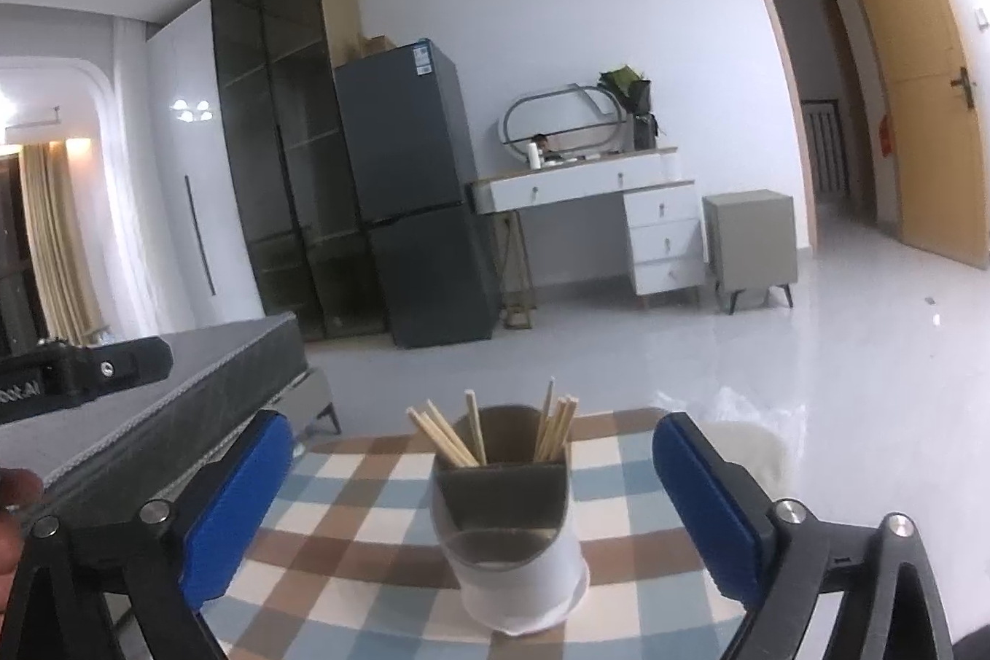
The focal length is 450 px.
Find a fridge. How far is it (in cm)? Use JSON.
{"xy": [400, 101], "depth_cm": 185.3}
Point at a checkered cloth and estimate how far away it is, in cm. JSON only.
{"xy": [340, 620], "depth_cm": 33.4}
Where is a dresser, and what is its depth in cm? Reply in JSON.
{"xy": [664, 209], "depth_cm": 183.0}
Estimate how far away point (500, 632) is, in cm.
30.4
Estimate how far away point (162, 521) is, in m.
0.063
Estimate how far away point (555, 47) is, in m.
2.109
